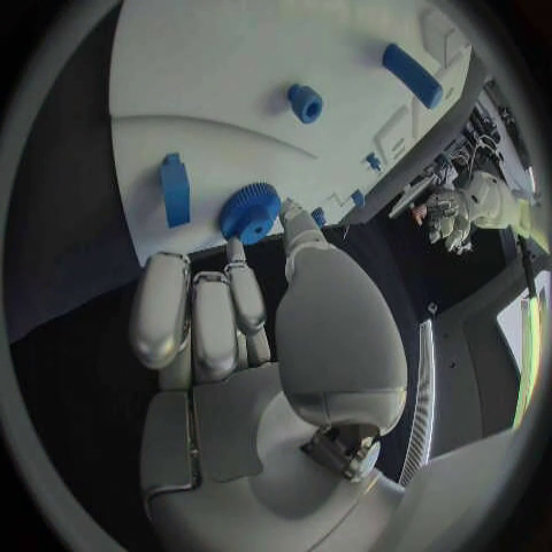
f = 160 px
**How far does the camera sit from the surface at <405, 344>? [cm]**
Around 114.0 cm.

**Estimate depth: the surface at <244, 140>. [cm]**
It's roughly 7.9 cm from the lens.

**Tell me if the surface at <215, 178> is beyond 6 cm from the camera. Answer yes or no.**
yes

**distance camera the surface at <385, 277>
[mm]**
Depth: 1362 mm.

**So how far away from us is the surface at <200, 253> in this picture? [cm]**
Close to 15.9 cm.

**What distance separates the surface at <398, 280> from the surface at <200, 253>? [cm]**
It's about 230.0 cm.

